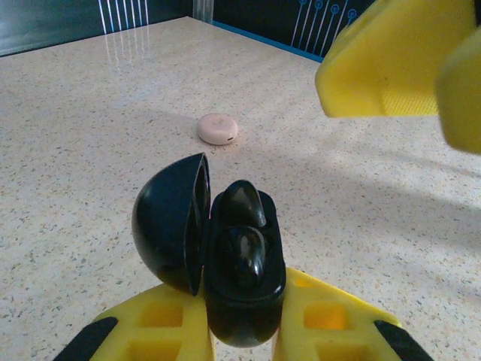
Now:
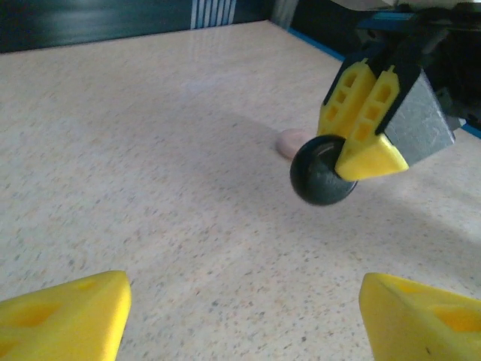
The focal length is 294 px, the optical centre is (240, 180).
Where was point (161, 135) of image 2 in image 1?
[65, 144]
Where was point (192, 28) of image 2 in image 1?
[104, 33]
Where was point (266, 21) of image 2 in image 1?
[186, 17]
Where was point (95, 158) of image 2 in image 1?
out of view
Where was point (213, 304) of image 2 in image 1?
hidden
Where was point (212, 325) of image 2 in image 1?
hidden
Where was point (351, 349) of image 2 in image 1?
hidden
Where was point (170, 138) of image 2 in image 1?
[75, 145]
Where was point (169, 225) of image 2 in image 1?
[71, 238]
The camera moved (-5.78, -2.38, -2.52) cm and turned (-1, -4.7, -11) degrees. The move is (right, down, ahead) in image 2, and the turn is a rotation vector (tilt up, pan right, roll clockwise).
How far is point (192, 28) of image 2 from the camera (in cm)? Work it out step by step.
In image 1: (104, 33)
Lens distortion: small
Corrected for the turn = (104, 33) rotated by (1, 4.7, 11) degrees = (161, 10)
Parallax in x = 161 − 192 = -31 px
Pixels from centre = 161 − 240 = -79 px
Depth = (focal length × move right − pixels from centre × move ahead) / parallax = (294 × (-5.78) − (-79) × (-2.52)) / (-31) = (-1699.32 − 199.08) / (-31) = -1898.4 / (-31) = 61.2 cm
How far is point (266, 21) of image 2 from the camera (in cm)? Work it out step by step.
In image 1: (186, 17)
Lens distortion: small
Corrected for the turn = (186, 17) rotated by (1, 4.7, 11) degrees = (243, 6)
Parallax in x = 243 − 266 = -23 px
Pixels from centre = 243 − 240 = 3 px
Depth = (focal length × move right − pixels from centre × move ahead) / parallax = (294 × (-5.78) − 3 × (-2.52)) / (-23) = (-1699.32 − (-7.56)) / (-23) = -1691.76 / (-23) = 73.6 cm
